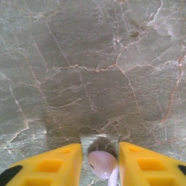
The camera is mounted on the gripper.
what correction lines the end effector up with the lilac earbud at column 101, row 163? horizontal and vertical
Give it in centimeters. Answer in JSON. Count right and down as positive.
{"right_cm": 0.1, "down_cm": 0.5}
